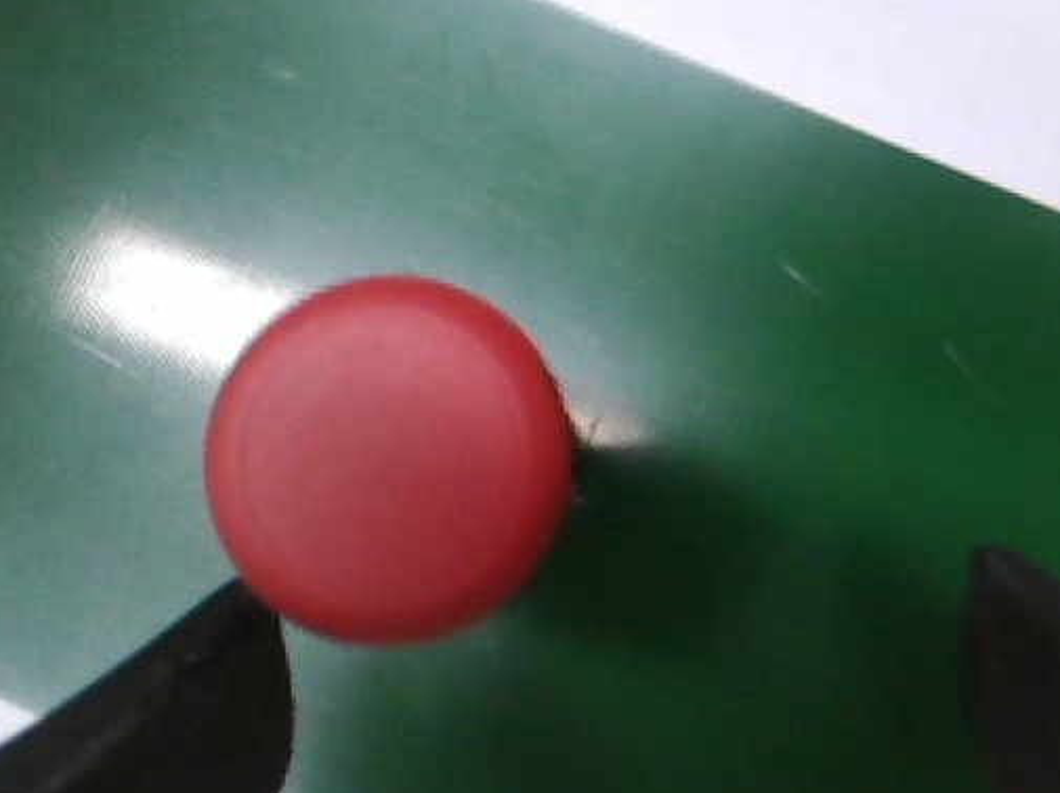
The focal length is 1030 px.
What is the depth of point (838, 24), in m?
0.267
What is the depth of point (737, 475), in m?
0.182
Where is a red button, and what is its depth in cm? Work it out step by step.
Pixel: (391, 426)
Endpoints: (206, 459), (569, 459)
Size in pixels = 569 - 206 = 363 px
Actual size: about 2.9 cm
Distance from the camera = focal length * actual size / size in pixels = 1030 * 2.9 / 363 = 8.2 cm
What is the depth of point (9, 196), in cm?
18.3
